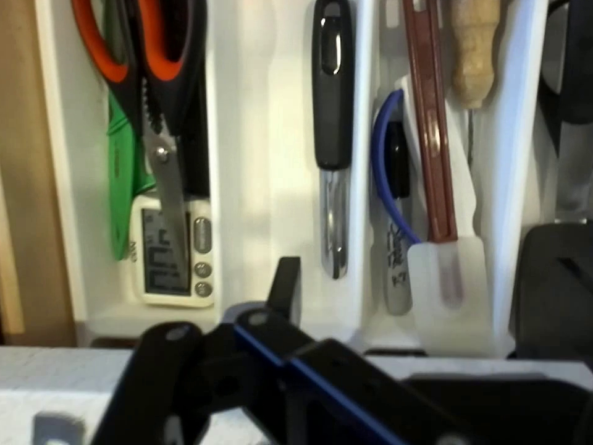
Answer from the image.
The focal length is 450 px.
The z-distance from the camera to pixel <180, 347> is 104 millimeters.
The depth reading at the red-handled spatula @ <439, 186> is 284 millimeters.
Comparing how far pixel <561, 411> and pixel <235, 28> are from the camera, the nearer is pixel <561, 411>.
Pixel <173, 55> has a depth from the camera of 280 millimeters.
